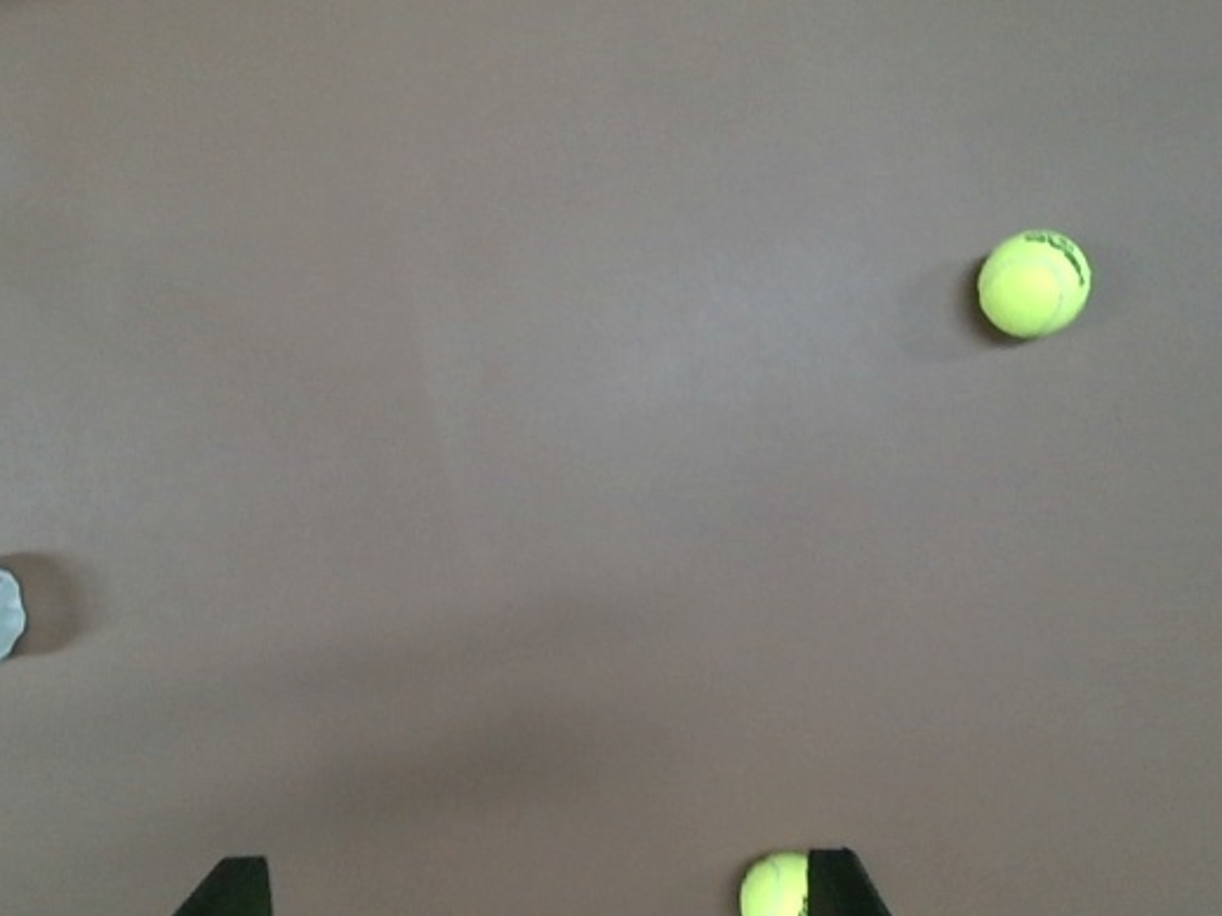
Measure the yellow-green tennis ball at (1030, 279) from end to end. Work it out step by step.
Physical span ≈ 6.5 cm
Edge pixels: (998, 247), (1069, 318)
Span in the image = √((1069 − 998)² + (318 − 247)²) = 100 px
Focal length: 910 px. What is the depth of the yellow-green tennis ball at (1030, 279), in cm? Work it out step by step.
Distance from the camera = focal length × physical span ÷ span in the image = 910 × 6.5 ÷ 100 = 59.1 cm
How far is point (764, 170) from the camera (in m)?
0.63
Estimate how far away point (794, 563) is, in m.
0.65
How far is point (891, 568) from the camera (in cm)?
65.1
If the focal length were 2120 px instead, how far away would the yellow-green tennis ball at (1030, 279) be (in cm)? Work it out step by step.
Distance from the camera = focal length × physical span ÷ span in the image = 2120 × 6.5 ÷ 100 = 137.8 cm
